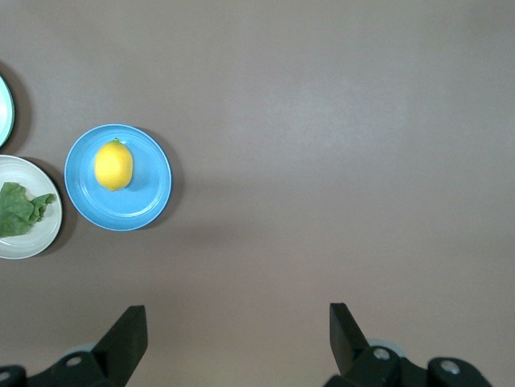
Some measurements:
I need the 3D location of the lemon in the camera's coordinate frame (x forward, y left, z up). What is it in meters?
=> (0.527, 0.247, 0.058)
